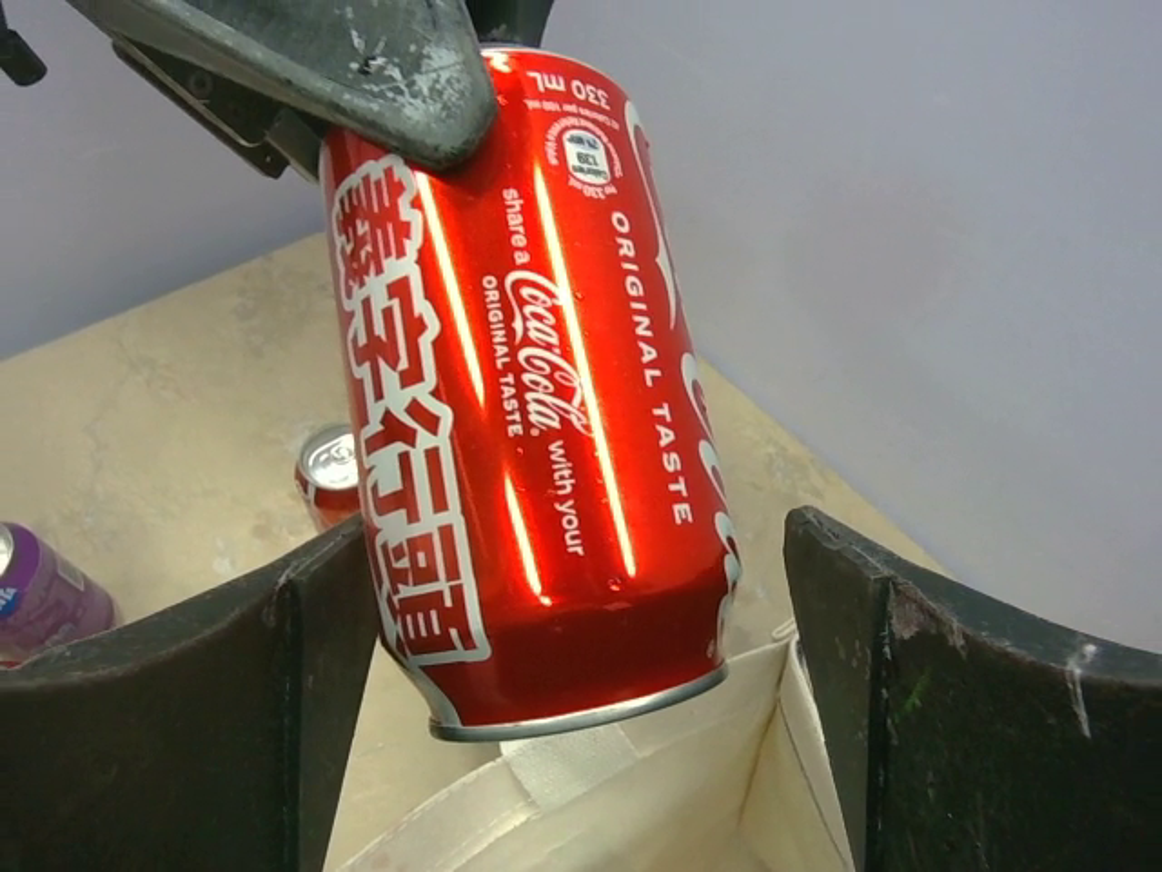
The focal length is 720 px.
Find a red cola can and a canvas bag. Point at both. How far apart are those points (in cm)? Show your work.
Red cola can: pixel (551, 535), depth ≈ 10.3 cm
Canvas bag: pixel (712, 782), depth ≈ 27.1 cm
Difference across the image ≈ 12.7 cm
Depth difference = 27.1 - 10.3 = 16.8 cm
Straight-line distance = sqrt(difference across the image^2 + depth difference^2) = sqrt(12.7^2 + 16.8^2) = 21.1 cm
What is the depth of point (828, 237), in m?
0.525
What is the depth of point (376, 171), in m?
0.114
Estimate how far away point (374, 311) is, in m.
0.115
